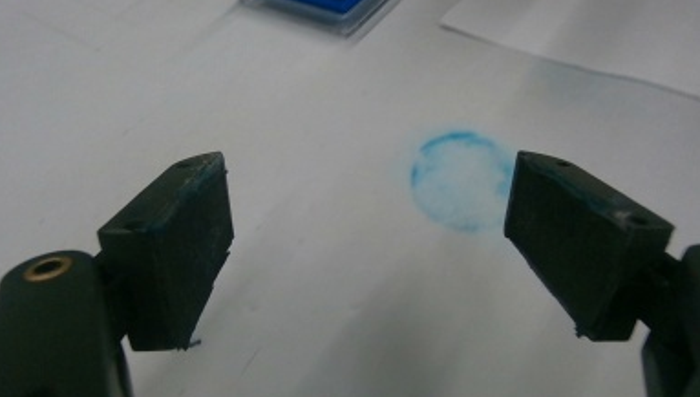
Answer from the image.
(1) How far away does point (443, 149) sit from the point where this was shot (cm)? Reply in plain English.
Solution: From where the picture was taken, point (443, 149) is about 17.2 cm away.
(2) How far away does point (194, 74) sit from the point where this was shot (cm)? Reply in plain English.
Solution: From where the picture was taken, point (194, 74) is about 22.4 cm away.
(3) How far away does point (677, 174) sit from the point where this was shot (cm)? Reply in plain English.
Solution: From where the picture was taken, point (677, 174) is about 15.1 cm away.
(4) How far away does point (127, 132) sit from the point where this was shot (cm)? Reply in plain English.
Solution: From where the picture was taken, point (127, 132) is about 20.2 cm away.
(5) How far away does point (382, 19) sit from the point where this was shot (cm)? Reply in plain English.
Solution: From where the picture was taken, point (382, 19) is about 23.1 cm away.
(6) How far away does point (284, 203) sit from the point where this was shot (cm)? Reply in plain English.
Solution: From where the picture was taken, point (284, 203) is about 16.5 cm away.
